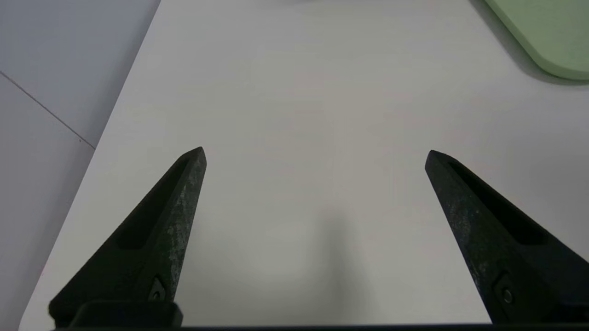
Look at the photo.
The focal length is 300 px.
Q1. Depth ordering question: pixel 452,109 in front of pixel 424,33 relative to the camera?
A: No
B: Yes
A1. B

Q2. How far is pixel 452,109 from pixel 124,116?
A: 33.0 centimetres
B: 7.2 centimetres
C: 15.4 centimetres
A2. A

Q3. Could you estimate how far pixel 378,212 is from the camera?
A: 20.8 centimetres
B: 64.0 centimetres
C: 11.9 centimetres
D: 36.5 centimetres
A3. A

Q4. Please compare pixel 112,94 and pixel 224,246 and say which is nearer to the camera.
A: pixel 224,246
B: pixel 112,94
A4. A

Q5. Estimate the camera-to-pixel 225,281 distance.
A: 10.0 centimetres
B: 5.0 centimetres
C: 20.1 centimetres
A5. C

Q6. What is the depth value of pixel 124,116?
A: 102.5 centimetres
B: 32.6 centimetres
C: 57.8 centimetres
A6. B

